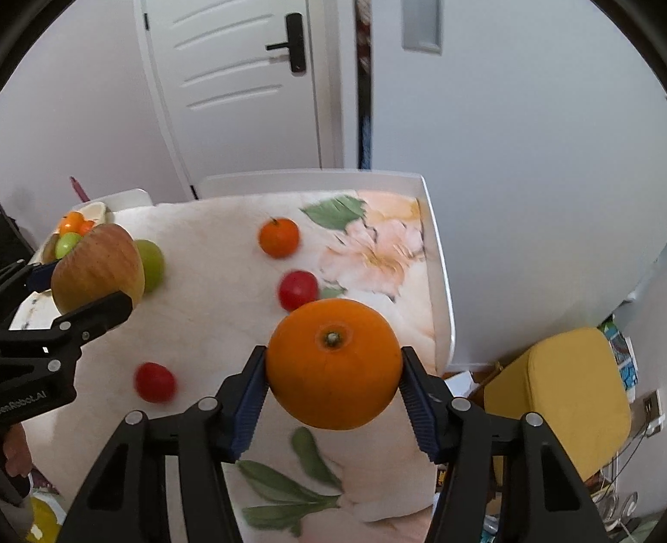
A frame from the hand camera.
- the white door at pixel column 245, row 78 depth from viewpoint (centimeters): 84.8
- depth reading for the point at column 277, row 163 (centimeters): 117.0
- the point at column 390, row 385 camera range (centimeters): 9.2
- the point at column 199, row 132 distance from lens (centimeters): 104.2
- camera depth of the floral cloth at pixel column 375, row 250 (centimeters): 23.7
